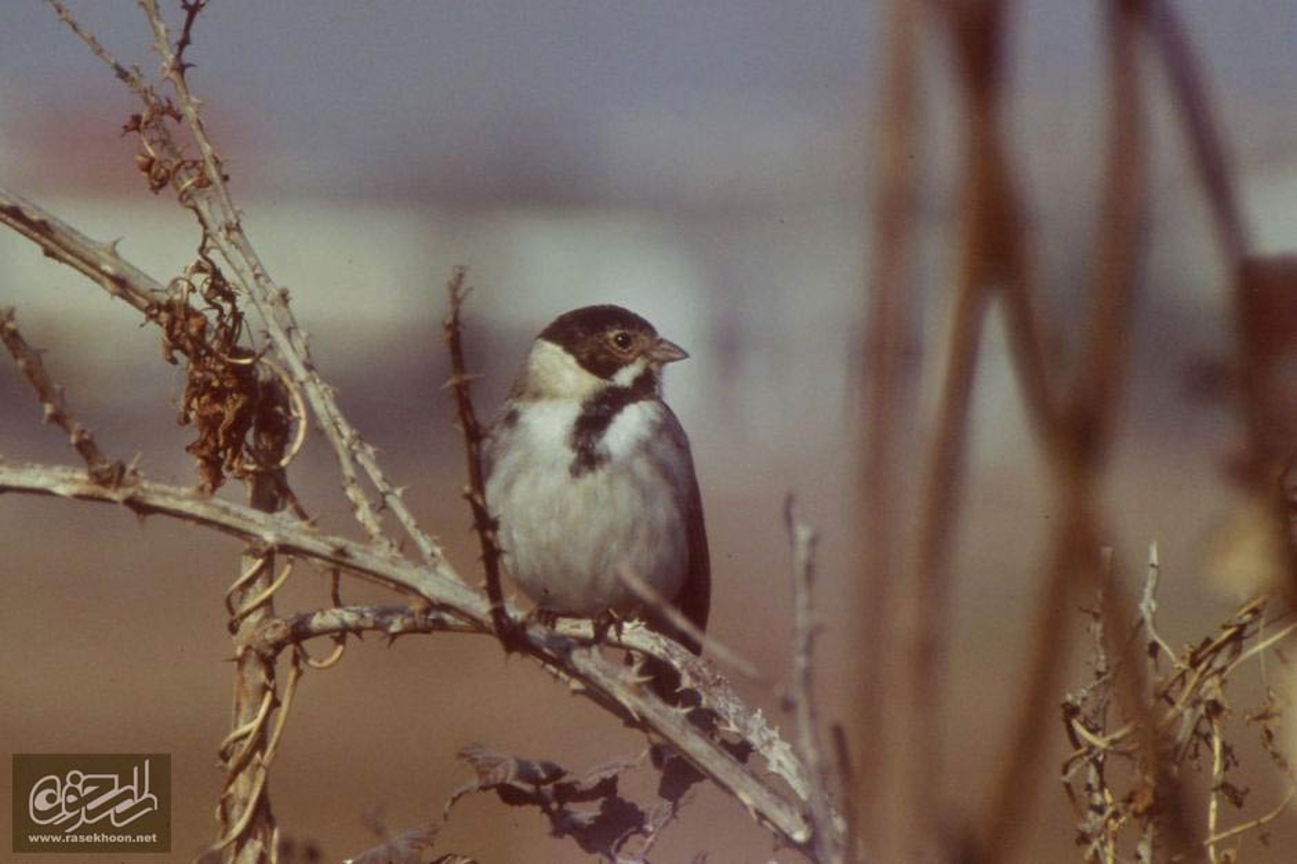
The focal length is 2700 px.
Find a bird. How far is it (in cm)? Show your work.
Location: (598, 476)
Edges: (570, 311), (658, 689)
Span in pixels = √((658 − 570)² + (689 − 311)²) = 388 px
Real span ≈ 9.3 cm
Distance = focal length × real span / span in pixels = 2700 × 9.3 / 388 = 64.7 cm
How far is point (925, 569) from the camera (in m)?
0.287
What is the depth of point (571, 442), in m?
0.639
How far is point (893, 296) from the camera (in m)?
0.288
